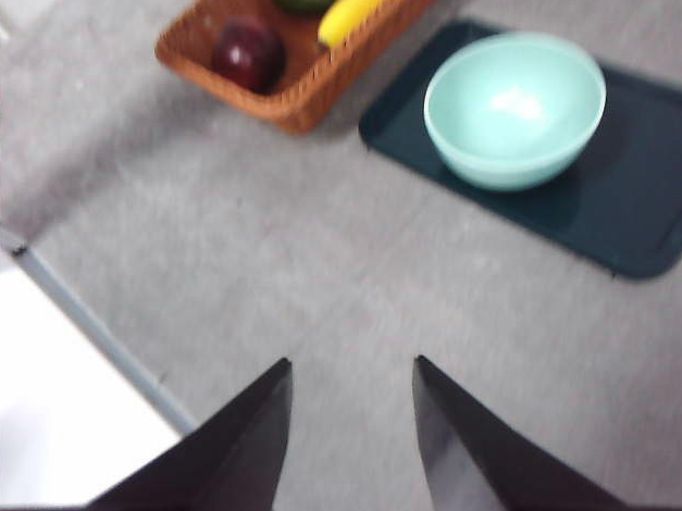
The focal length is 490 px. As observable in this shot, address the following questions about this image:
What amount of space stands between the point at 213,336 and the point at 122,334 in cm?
8.2

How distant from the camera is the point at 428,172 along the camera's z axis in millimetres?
401

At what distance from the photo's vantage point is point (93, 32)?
63.0 centimetres

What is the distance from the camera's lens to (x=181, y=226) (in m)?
0.443

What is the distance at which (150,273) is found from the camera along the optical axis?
0.426m

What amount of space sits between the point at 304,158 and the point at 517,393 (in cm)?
26.5

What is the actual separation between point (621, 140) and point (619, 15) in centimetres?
14.4

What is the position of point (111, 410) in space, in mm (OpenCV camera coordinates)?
(-171, 116, 370)

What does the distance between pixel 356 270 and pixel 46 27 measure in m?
0.590

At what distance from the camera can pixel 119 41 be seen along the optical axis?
23.84 inches

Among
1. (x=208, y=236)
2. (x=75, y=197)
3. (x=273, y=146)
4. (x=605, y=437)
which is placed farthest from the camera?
(x=75, y=197)

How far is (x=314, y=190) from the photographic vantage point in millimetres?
424

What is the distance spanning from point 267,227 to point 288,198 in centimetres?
3.3

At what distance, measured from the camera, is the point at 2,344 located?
425mm

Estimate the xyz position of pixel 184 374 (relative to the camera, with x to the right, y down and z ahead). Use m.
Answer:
(-0.118, 0.090, 0.372)

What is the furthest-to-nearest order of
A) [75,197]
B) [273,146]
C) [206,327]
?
[75,197], [273,146], [206,327]

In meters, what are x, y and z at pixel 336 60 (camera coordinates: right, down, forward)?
(-0.003, -0.160, 0.404)

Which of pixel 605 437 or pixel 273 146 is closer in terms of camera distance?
pixel 605 437

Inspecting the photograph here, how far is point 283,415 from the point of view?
0.109m

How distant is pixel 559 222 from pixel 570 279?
44mm

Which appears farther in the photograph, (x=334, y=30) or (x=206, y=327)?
(x=334, y=30)

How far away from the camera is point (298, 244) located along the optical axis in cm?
40.2

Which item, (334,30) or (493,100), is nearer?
(493,100)
